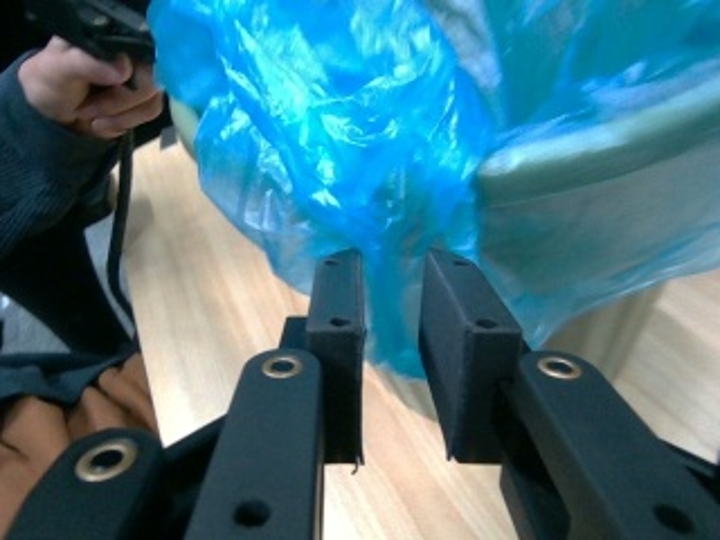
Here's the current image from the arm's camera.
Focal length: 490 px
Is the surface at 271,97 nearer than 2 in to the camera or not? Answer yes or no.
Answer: No.
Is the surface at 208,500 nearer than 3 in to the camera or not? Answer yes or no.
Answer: Yes.
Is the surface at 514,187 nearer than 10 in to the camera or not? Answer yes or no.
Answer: Yes.
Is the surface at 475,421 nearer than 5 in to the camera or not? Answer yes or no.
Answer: Yes.
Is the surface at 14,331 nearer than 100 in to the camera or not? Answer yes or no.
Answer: Yes.
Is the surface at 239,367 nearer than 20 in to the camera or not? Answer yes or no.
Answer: Yes.
